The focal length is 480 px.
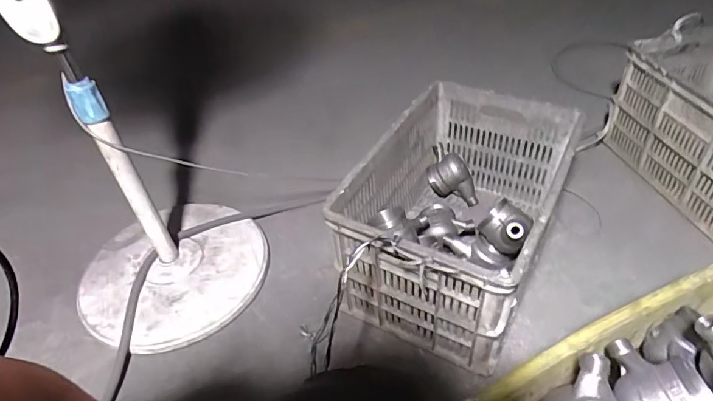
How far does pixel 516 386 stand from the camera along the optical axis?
487 millimetres

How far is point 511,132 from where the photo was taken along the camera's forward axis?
0.988 meters

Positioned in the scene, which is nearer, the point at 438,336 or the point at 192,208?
the point at 438,336

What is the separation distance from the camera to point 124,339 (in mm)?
884

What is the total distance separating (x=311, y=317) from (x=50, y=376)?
23.02 inches

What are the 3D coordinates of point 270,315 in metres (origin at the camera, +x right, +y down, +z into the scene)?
(-0.166, 0.221, 0.921)

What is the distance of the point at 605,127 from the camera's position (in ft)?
3.832

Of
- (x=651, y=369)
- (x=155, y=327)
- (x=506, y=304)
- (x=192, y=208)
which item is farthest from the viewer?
(x=192, y=208)

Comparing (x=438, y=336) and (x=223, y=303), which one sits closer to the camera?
(x=438, y=336)

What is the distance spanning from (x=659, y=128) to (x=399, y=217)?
2.044 ft

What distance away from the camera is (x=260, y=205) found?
3.584ft

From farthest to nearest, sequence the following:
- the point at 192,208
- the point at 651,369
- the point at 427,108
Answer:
the point at 192,208, the point at 427,108, the point at 651,369

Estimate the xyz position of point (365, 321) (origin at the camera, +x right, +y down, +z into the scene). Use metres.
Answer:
(0.017, 0.227, 0.899)

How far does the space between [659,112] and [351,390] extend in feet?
3.146

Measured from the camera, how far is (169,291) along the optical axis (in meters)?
0.928

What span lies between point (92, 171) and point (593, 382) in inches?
43.08

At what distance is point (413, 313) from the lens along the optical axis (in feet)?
2.653

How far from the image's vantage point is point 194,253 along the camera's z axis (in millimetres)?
996

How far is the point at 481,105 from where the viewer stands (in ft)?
3.177

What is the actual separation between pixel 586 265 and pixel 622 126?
0.401 m

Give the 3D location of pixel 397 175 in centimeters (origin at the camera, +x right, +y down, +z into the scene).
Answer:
(8.2, -5.0, 95.2)

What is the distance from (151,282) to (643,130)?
1.109m

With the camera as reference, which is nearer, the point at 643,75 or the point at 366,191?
the point at 366,191
